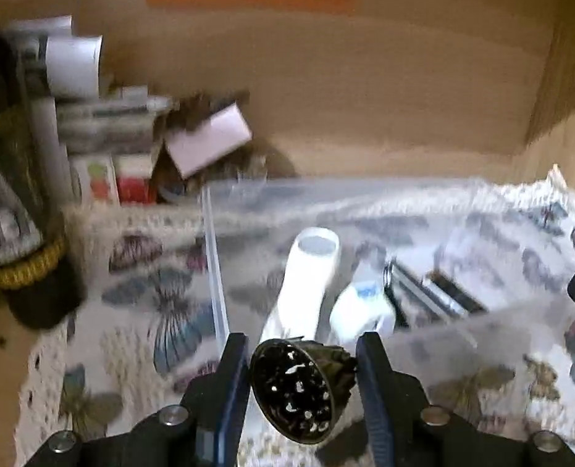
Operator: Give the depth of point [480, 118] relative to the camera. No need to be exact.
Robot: Approximately 18 inches.
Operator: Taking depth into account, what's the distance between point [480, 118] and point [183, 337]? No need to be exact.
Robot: Just about 18 inches.
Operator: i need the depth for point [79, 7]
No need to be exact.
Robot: About 11 inches.
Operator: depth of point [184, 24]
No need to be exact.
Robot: It's about 13 inches away.
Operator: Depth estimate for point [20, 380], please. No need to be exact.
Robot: Roughly 8 inches.
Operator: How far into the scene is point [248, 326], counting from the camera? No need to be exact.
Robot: Around 10 inches.
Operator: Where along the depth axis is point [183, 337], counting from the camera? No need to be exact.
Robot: Around 10 inches.
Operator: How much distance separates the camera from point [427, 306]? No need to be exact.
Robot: 11 inches, roughly.
